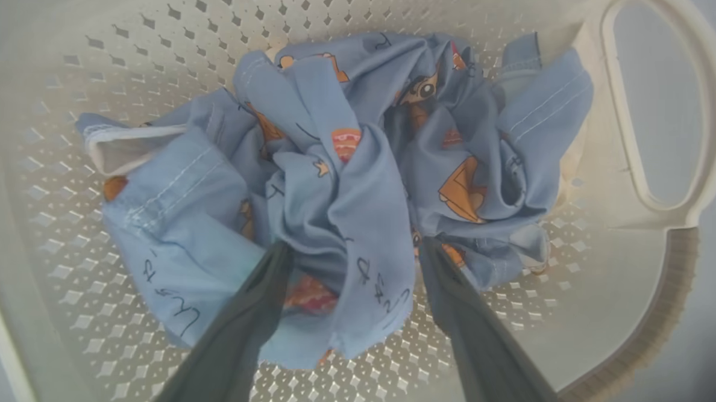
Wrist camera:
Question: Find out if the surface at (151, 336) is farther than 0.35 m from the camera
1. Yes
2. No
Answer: 2

